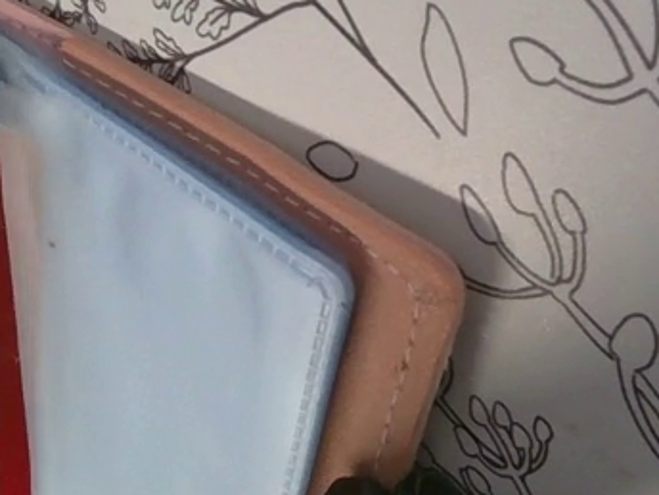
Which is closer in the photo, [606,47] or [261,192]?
[606,47]

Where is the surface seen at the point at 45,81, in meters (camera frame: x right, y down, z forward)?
(-0.034, -0.020, 0.099)

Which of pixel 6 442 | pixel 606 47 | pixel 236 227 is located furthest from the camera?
pixel 6 442

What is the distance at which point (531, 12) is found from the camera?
6.6 centimetres

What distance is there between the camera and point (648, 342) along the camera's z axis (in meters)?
0.070

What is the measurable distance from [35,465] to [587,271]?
0.100 m

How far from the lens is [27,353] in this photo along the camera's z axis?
0.408 feet

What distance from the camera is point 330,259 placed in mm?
81

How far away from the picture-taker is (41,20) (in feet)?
0.337

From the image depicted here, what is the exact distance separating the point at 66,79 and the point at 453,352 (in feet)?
0.180

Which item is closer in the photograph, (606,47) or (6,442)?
(606,47)

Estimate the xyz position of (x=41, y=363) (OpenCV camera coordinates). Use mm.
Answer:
(-42, 17, 123)

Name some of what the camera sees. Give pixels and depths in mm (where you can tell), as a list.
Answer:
- tan-brown card holder [399, 315]: 80 mm
- clear sleeve [167, 413]

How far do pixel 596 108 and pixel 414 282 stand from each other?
0.024 m

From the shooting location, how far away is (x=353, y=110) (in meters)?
0.081

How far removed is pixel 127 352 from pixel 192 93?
0.035 m

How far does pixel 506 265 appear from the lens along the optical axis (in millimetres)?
77

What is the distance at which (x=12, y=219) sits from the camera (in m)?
0.113
